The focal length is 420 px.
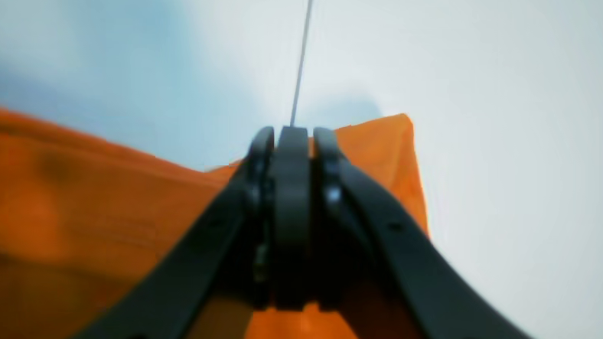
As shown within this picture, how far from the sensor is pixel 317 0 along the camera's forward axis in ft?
0.66

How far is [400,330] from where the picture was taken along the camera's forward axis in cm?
6.6

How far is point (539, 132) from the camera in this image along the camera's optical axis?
204mm

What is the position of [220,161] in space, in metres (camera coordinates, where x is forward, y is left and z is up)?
(0.193, 0.037, 0.004)

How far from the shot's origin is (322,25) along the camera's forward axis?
201 millimetres

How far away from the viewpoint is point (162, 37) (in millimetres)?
196

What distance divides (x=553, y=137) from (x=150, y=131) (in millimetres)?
191

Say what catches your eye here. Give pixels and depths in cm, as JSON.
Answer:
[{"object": "cloth", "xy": [4, 226], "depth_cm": 16.9}]

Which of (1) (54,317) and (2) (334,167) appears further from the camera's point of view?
(1) (54,317)

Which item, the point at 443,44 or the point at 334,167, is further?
the point at 443,44

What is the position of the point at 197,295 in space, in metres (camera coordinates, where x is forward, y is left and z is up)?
(0.065, 0.016, -0.020)

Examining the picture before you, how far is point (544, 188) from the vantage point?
0.662 ft

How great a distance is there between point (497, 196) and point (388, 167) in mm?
63

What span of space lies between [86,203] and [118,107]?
0.152ft

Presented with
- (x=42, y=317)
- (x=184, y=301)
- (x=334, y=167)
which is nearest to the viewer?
(x=184, y=301)

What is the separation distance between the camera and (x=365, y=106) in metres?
0.20

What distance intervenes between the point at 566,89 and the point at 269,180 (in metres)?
0.18

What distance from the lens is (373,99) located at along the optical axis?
20.0cm
